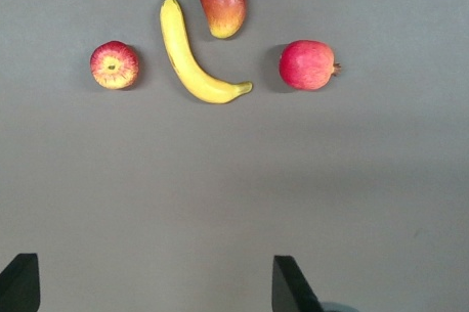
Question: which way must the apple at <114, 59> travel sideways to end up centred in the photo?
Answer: Right

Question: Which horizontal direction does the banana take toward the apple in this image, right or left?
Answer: Left

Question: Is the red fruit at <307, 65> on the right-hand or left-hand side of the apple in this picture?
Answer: Right

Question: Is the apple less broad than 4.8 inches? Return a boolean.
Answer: True

